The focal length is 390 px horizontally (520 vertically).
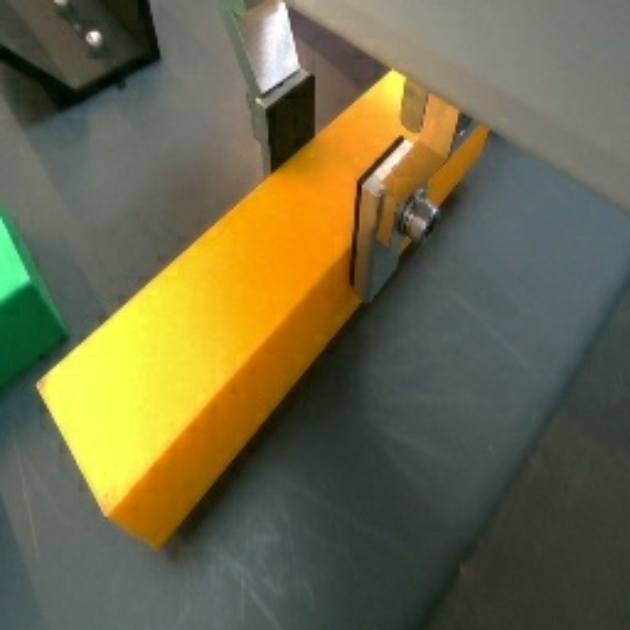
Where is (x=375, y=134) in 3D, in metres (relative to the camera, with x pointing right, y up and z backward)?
(0.025, 0.051, -0.145)

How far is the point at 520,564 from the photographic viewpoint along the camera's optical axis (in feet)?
0.38

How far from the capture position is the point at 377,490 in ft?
0.46

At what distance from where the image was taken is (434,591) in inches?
5.04

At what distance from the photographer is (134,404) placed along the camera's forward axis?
3.88 inches

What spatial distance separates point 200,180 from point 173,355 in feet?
0.40

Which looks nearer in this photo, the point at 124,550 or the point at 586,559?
the point at 586,559

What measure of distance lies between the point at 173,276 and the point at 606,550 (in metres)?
0.14

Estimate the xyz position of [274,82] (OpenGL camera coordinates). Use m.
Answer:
(-0.011, 0.058, -0.128)

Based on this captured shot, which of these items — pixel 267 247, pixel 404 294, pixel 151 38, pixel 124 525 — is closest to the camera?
pixel 124 525

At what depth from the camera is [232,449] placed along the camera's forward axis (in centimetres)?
12.2

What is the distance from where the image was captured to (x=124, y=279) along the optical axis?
179 millimetres

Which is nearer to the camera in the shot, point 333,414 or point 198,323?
point 198,323

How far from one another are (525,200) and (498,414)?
10.1 cm

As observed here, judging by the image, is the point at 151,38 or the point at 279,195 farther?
the point at 151,38

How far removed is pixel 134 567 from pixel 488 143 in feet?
0.78

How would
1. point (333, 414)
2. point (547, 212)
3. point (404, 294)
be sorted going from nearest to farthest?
point (333, 414) → point (404, 294) → point (547, 212)

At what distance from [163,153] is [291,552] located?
17.1 centimetres

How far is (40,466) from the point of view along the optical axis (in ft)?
0.47

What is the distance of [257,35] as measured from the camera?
0.393 ft

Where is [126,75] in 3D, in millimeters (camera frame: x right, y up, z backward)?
(-116, 115, -244)

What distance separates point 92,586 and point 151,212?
12.8cm

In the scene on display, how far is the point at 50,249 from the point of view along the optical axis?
0.18 meters
